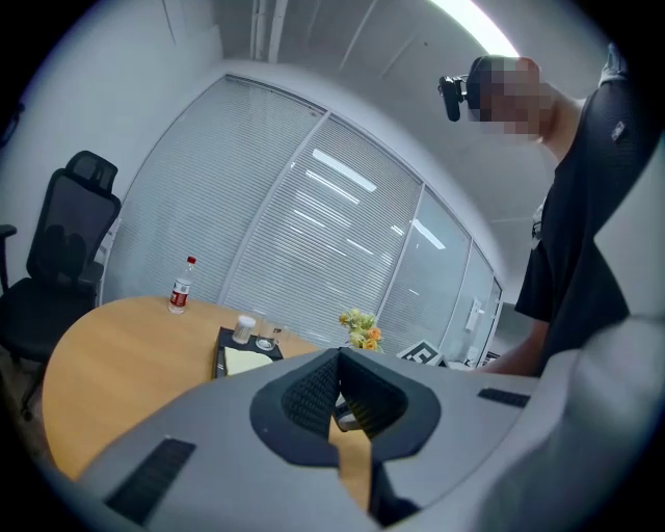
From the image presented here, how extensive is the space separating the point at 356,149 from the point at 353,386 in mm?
1490

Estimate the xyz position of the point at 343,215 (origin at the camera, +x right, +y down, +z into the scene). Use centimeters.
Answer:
(6.3, -37.0, 110.1)

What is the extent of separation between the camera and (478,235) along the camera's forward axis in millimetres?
1782

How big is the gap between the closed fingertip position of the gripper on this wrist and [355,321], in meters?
0.403

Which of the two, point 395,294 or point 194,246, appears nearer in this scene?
point 194,246

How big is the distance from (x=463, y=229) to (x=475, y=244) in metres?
0.380

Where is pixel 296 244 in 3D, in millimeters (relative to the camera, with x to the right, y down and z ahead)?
(-249, -145, 1005)

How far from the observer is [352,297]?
1151mm

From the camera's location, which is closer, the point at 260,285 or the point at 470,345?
the point at 260,285

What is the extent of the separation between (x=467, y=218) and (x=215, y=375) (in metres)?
2.605

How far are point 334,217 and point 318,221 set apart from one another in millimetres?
119

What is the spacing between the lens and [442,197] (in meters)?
1.436

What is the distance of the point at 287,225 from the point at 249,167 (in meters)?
0.490

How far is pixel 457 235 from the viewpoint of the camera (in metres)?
1.579

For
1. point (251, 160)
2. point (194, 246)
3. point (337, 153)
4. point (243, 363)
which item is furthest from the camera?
point (337, 153)

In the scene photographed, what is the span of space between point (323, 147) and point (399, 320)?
1.583 m

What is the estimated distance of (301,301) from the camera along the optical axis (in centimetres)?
103.1

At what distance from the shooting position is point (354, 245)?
3.733 feet

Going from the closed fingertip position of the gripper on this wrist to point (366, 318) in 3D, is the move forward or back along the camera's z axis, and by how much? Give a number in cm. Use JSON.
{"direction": "forward", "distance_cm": 37.6}

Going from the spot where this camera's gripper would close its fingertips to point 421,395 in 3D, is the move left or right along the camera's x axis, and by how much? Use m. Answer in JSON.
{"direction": "right", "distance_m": 0.026}

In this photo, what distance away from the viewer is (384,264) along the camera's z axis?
123.2 centimetres

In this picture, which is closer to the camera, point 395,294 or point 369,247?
point 369,247

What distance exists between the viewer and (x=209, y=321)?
53.6 centimetres

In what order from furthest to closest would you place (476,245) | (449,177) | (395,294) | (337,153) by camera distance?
1. (476,245)
2. (449,177)
3. (395,294)
4. (337,153)

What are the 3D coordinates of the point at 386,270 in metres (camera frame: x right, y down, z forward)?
(0.417, 0.032, 1.239)

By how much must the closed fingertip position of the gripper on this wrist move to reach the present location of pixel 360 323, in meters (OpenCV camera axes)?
(0.073, 0.128, 0.368)

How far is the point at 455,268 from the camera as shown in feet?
5.167
